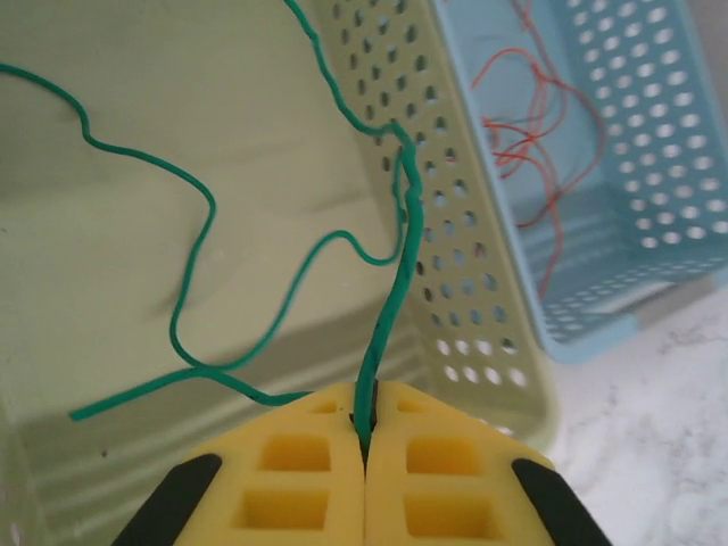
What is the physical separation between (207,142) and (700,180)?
31.3 centimetres

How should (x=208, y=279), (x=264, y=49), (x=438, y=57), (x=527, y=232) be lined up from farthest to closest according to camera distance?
(x=527, y=232) → (x=264, y=49) → (x=208, y=279) → (x=438, y=57)

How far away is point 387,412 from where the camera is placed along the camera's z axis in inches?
3.07

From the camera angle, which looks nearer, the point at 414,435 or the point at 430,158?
the point at 414,435

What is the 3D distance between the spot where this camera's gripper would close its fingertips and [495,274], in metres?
0.118

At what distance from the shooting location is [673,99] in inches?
11.70

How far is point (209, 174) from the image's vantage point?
0.218 meters

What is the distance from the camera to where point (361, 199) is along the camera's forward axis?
25.2cm

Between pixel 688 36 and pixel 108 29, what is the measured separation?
1.123 ft

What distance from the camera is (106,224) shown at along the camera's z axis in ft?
0.644

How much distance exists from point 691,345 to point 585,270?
139 millimetres

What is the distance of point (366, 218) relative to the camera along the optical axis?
0.251 metres

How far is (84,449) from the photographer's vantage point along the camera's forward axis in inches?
7.14

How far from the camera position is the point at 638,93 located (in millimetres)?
314

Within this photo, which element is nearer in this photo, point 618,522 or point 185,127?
point 185,127

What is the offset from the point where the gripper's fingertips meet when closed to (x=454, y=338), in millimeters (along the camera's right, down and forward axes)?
(47, 4, 134)

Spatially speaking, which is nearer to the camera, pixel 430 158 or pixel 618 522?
pixel 430 158

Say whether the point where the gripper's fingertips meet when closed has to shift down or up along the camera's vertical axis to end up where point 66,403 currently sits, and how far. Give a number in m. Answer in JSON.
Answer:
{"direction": "down", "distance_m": 0.024}

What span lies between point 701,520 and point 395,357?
0.301 m

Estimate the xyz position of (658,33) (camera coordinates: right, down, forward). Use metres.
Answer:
(0.200, -0.161, 0.297)

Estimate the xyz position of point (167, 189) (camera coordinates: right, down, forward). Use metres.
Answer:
(-0.092, -0.039, 0.209)

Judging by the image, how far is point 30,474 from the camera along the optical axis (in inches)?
6.79

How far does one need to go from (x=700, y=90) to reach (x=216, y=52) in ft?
0.985

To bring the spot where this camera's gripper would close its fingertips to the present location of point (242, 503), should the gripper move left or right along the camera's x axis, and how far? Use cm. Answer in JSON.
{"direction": "left", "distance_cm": 1.7}

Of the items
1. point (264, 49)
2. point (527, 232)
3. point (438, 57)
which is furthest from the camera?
point (527, 232)

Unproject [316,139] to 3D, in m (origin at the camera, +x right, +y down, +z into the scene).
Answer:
(-0.025, -0.073, 0.246)

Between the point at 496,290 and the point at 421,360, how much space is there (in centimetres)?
7.8
